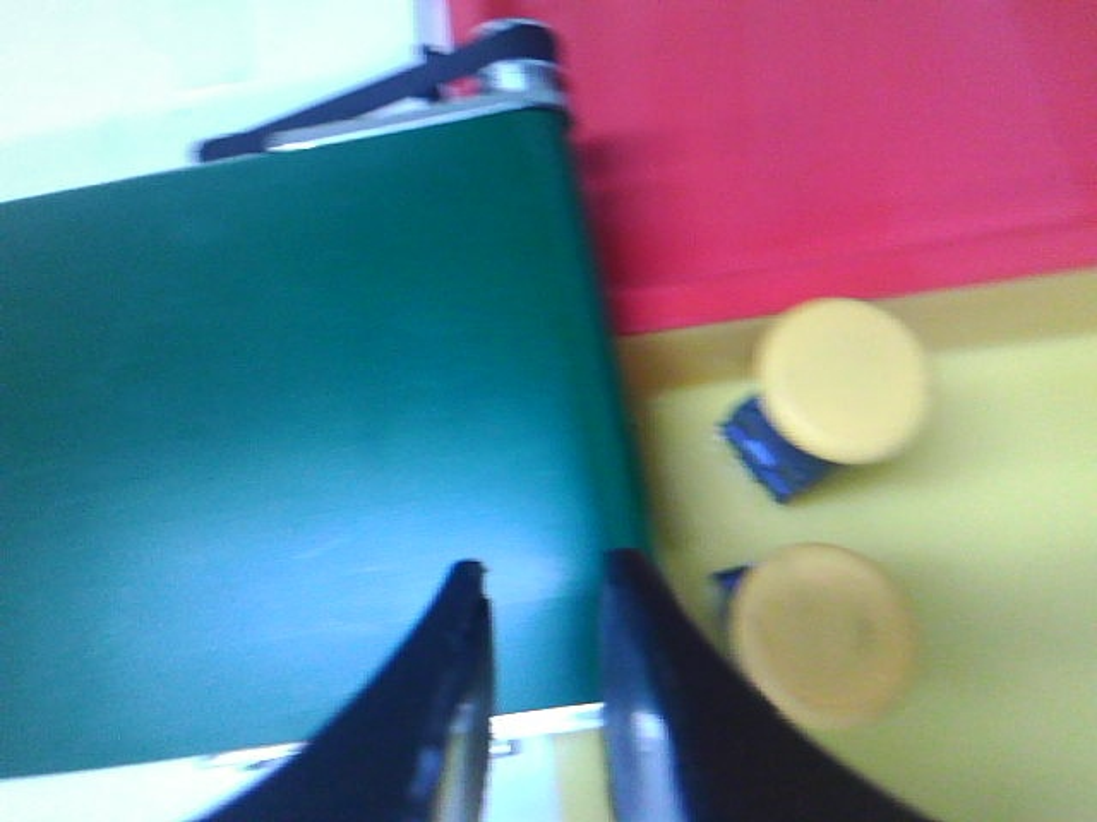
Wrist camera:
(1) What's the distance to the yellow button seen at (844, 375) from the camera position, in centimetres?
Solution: 19.1
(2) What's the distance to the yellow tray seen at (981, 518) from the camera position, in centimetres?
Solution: 25.5
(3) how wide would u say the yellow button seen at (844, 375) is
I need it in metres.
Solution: 0.036
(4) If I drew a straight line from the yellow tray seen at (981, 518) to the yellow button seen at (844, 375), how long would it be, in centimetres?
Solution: 9.9
